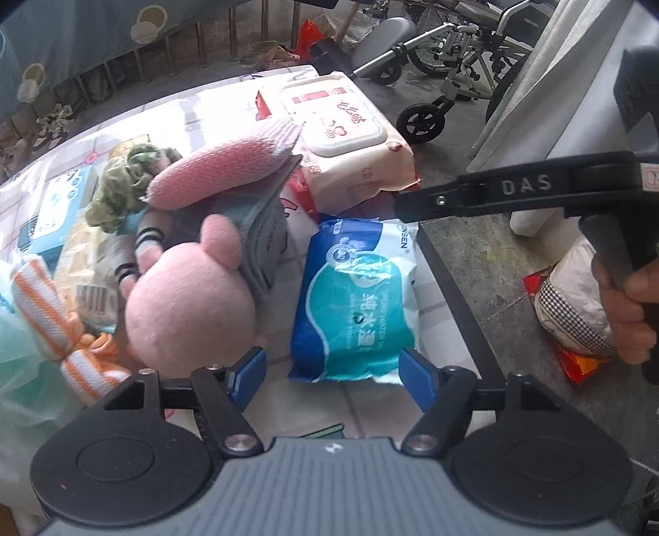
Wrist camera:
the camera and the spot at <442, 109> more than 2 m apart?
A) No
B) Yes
A
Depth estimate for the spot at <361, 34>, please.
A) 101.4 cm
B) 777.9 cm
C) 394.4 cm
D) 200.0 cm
A
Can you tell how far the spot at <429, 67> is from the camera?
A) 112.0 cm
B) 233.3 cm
A
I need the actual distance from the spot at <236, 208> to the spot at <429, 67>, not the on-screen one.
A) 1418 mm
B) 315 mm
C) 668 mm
A
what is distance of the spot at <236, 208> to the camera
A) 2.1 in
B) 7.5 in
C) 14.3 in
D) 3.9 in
B
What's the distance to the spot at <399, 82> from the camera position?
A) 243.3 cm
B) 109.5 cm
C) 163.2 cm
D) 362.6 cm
B
